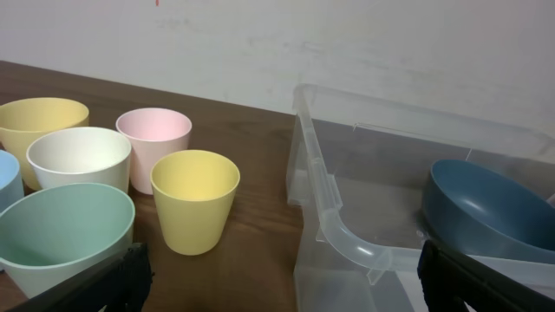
**Question:** how far is the surface at (466, 239) from the surface at (372, 100) in real life
Roughly is fine. Don't use digits.
**Answer:** Twenty centimetres

**Question:** So how far away from us is the surface at (466, 239) in this picture? Roughly is fine. Don't use digits.
**Answer:** Thirty-two centimetres

**Question:** Can you tell how far the surface at (155, 226) is from the camera? Roughly is fine. Don't use digits.
**Answer:** Thirty centimetres

**Question:** Calculate the distance from the surface at (155, 226) to the surface at (349, 21). Roughly is fine. Don't use digits.
**Answer:** Forty-seven centimetres

**Question:** Depth of the surface at (349, 21) from the viewer? Roughly is fine. Don't use digits.
**Answer:** Fifty-two centimetres

**Question:** camera to the surface at (179, 193) distance pls
Roughly is fine. Don't use digits.
**Answer:** Twenty-nine centimetres

**Question:** Is the surface at (194, 223) set back farther from the camera than the surface at (372, 100)?
**Answer:** No

**Question:** Where along the depth axis is the surface at (143, 114), counting from the camera? Roughly is fine. Don't use digits.
**Answer:** Thirty-four centimetres

